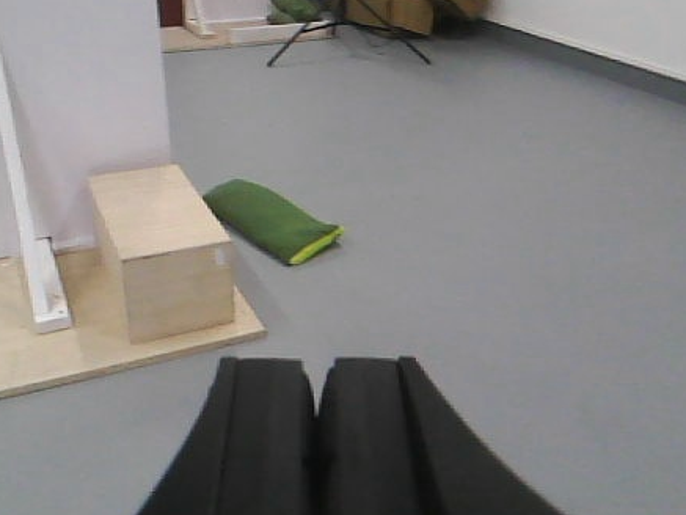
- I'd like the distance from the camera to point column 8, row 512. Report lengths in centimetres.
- 125.6 centimetres
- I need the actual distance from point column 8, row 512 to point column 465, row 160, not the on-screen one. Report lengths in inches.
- 71.5 inches
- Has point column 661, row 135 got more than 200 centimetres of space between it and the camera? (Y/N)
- Y
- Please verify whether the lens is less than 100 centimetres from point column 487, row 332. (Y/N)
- N
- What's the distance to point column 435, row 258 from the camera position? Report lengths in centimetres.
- 202.5 centimetres
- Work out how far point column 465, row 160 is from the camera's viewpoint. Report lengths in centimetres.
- 262.5 centimetres
